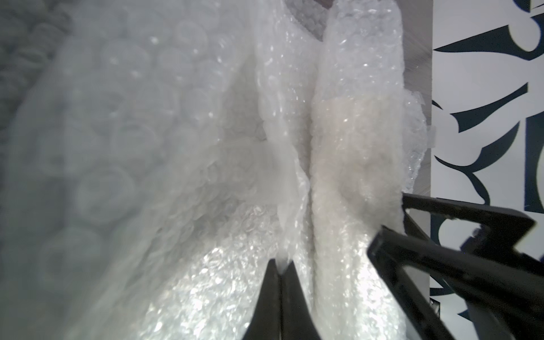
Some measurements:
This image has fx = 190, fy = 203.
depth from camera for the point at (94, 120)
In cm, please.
Close to 7.3 centimeters.
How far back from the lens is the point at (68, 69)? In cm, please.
Maybe 6.9 centimeters.
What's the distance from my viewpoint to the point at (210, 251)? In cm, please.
That's 11.5 centimeters.
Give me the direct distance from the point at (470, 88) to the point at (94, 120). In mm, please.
I get 594 millimeters.
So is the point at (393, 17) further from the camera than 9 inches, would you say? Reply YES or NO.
NO.
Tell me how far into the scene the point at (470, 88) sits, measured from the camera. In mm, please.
Depth: 399 millimeters.
